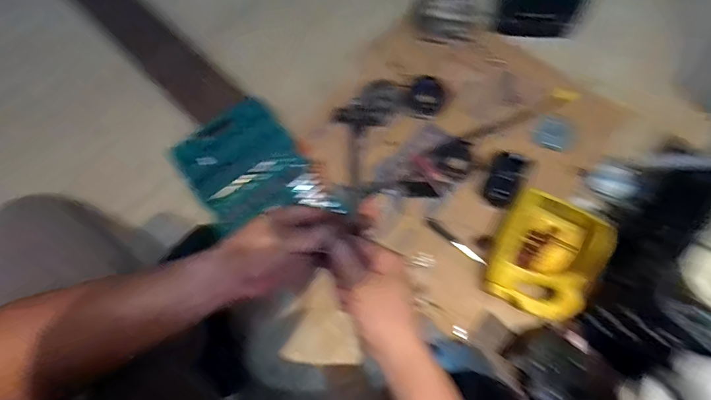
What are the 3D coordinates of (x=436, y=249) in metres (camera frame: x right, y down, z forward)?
(0.171, 0.105, 0.797)

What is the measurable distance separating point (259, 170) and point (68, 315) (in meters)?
0.560

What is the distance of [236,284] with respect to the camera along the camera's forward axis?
36.1cm

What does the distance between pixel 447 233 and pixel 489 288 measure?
0.446 ft

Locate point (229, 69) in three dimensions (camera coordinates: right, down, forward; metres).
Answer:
(-0.382, -0.394, 1.140)

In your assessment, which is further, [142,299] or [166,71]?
[166,71]

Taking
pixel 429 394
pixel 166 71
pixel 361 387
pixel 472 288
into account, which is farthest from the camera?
pixel 166 71

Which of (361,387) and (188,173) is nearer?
(361,387)

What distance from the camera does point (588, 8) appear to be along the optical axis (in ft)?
3.465

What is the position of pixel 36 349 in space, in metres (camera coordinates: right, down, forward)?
(-0.249, 0.117, 0.294)

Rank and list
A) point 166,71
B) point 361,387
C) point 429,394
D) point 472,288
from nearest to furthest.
point 429,394 < point 361,387 < point 472,288 < point 166,71

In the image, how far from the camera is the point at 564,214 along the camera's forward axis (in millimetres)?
788

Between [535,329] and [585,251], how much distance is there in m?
0.180

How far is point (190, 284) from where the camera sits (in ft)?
1.106

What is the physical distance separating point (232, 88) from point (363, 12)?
47.6cm

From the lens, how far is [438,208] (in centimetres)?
82.9

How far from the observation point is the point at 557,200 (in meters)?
0.776

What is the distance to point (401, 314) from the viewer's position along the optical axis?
0.341 m

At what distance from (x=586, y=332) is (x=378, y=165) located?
556 mm

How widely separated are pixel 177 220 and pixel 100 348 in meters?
0.525

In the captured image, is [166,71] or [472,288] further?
[166,71]

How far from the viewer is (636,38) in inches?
40.82

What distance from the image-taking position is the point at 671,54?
3.384 feet
